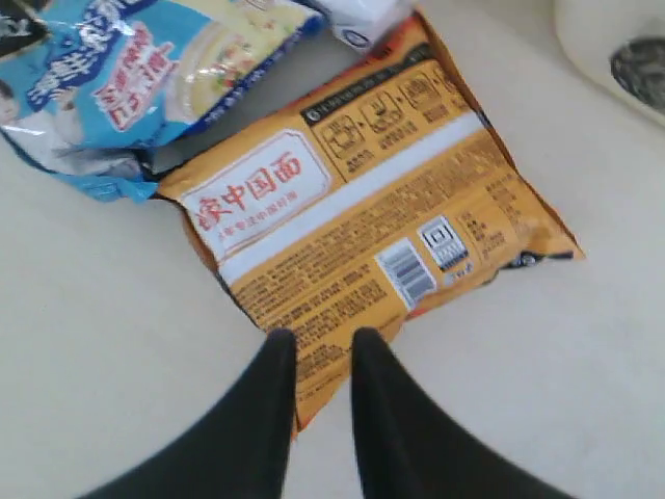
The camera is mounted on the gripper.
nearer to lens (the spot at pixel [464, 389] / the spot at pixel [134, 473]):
the spot at pixel [134, 473]
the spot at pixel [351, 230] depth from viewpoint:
23 cm
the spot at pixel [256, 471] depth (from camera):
6 cm
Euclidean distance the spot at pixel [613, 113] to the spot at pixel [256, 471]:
28 cm
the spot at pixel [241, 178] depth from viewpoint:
24 cm
